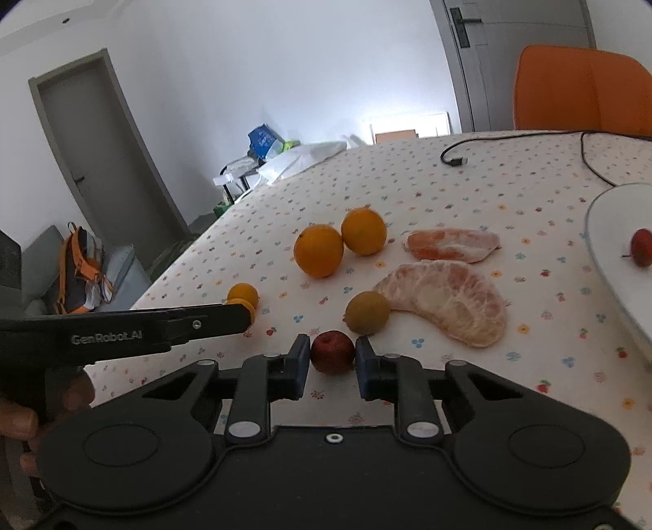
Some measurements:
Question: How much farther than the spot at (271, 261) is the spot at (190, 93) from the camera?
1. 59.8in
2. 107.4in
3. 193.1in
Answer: 1. 59.8in

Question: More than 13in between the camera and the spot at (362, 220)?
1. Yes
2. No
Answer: 2. No

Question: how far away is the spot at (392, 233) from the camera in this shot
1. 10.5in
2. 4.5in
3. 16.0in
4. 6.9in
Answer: 1. 10.5in

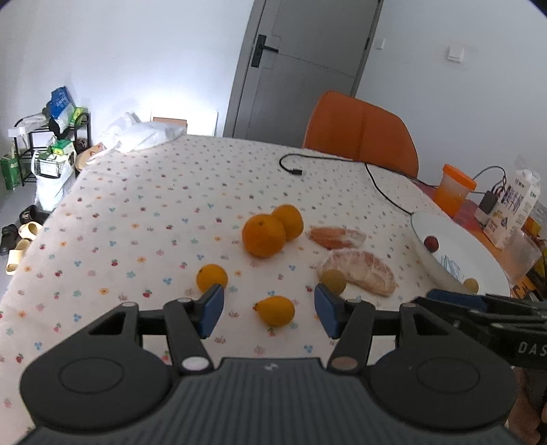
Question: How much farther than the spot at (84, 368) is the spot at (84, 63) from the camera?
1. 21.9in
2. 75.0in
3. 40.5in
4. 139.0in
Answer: 3. 40.5in

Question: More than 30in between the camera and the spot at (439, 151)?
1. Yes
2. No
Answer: 1. Yes

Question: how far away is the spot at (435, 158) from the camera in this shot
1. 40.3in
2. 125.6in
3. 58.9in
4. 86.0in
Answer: 1. 40.3in

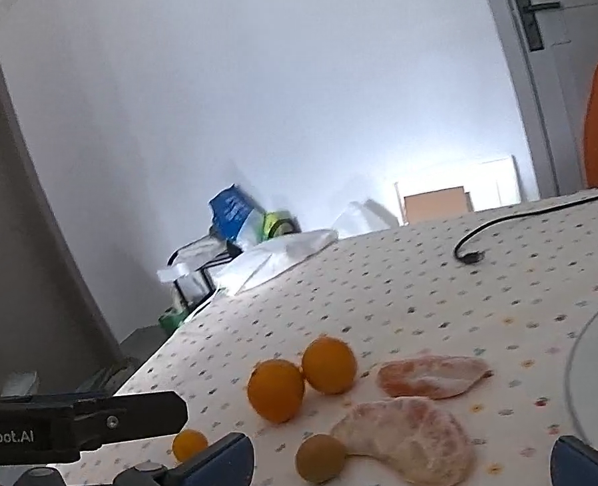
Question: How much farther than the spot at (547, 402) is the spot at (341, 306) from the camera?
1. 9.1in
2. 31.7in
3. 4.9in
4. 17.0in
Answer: 1. 9.1in

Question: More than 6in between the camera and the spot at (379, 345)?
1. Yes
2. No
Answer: 1. Yes

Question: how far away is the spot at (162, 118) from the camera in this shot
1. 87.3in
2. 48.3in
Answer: 1. 87.3in

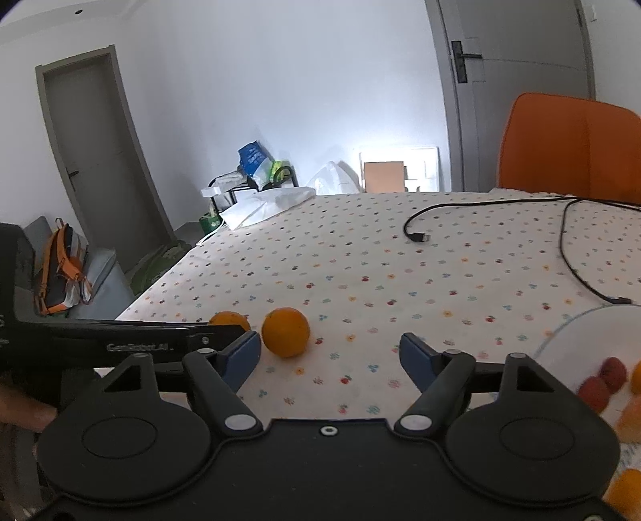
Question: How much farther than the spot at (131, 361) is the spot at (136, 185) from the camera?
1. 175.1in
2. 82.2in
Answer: 2. 82.2in

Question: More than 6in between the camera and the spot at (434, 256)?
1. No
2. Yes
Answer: 2. Yes

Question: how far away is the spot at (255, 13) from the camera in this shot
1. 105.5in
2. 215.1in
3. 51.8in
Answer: 3. 51.8in

